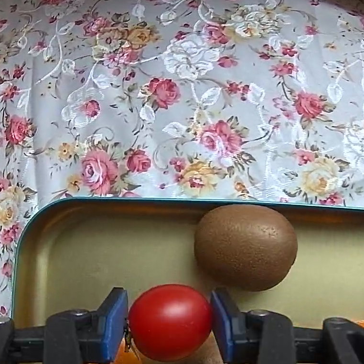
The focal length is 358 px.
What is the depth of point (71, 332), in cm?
8.9
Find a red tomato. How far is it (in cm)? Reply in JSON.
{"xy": [169, 323], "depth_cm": 12.9}
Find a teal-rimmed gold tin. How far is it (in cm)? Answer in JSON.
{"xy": [92, 246], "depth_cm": 23.4}
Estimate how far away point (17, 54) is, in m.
0.278
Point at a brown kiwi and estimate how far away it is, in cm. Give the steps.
Position in the image: (244, 246)
Endpoints: (194, 244), (297, 251)
Span in the image = √((297 - 194)² + (251 - 244)²) = 103 px
Physical span ≈ 5.8 cm
Distance = focal length · physical span / span in the image = 358 · 5.8 / 103 = 20.2 cm
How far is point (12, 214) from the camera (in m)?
0.243
